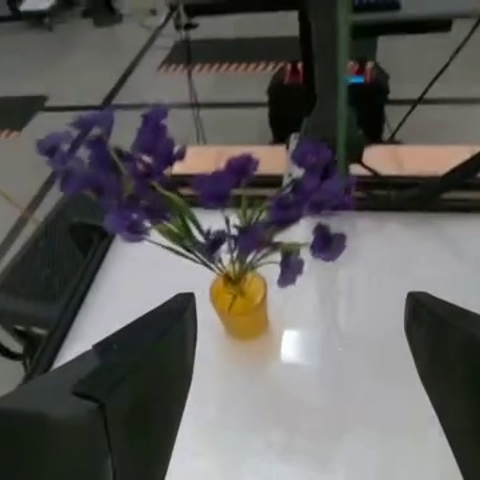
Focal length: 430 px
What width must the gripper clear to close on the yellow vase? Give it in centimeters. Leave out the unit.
6.0
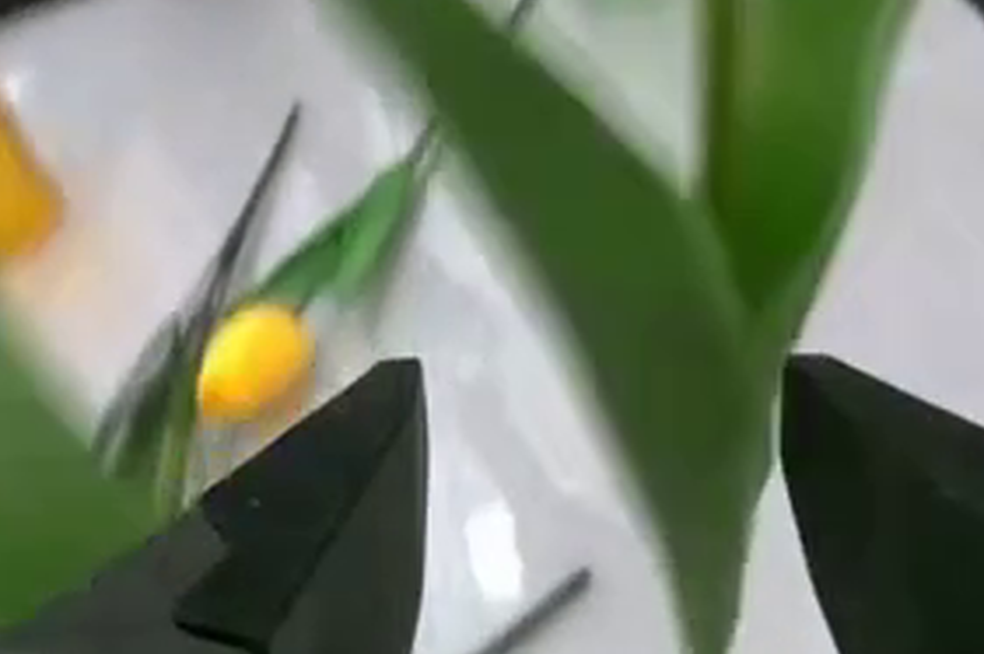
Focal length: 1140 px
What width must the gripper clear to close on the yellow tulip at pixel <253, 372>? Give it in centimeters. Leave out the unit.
3.9
